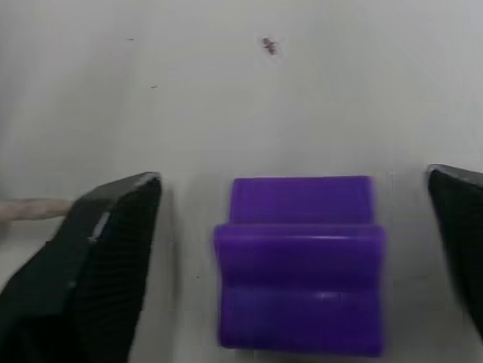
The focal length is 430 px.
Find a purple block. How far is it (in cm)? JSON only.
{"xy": [301, 260], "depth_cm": 7.9}
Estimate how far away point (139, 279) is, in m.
0.085
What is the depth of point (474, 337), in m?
0.083
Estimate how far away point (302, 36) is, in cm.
12.8
